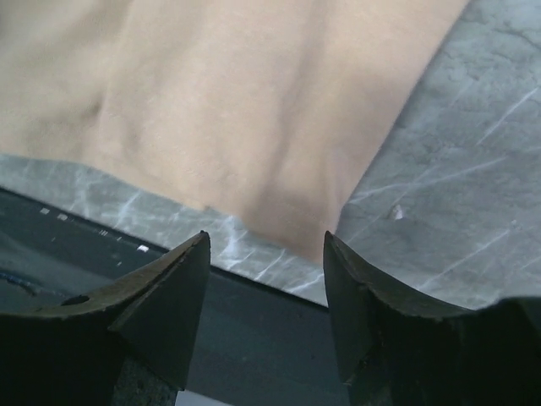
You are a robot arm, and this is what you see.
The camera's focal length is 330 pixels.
The tan cloth @ (x=248, y=109) sideways from the fingers: how far? Report lengths in millimeters. 8 to the left
Distance from the jaw tips to the tan cloth @ (x=248, y=109) along the approach axis? Report lengths in millimeters. Number only. 52
